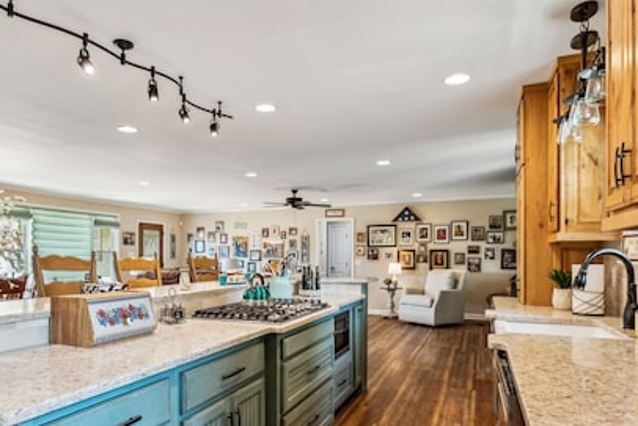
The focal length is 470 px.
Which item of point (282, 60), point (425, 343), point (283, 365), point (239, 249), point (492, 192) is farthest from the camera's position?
point (239, 249)

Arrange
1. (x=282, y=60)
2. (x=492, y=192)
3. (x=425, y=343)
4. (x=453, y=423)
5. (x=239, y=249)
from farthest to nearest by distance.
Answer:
(x=239, y=249), (x=492, y=192), (x=425, y=343), (x=453, y=423), (x=282, y=60)

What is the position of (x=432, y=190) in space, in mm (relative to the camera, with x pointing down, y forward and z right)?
(-339, 8347, 1911)

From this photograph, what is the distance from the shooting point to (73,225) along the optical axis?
8.04 meters

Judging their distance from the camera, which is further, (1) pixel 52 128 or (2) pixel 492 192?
(2) pixel 492 192

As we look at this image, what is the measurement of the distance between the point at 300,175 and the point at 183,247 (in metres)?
5.71

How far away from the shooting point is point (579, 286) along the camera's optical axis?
103 inches

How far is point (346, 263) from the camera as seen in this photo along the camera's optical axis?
1016 centimetres

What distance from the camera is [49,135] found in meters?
4.22

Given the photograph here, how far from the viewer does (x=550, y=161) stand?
127 inches

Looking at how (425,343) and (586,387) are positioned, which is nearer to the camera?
(586,387)

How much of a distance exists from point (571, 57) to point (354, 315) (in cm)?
229

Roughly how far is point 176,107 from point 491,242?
23.3 ft

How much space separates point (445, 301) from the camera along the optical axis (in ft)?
26.2

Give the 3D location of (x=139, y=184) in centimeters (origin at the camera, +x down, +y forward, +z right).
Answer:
(-42, 702, -278)

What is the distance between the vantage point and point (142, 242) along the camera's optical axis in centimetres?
984

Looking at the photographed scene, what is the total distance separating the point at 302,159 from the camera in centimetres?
555

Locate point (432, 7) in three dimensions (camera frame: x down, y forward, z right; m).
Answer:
(-0.94, 2.33, 0.51)

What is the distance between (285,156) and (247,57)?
2.59m

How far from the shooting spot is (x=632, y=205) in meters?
1.52

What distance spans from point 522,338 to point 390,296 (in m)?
7.39

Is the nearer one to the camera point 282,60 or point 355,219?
point 282,60

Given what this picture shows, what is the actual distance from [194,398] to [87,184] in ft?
20.1
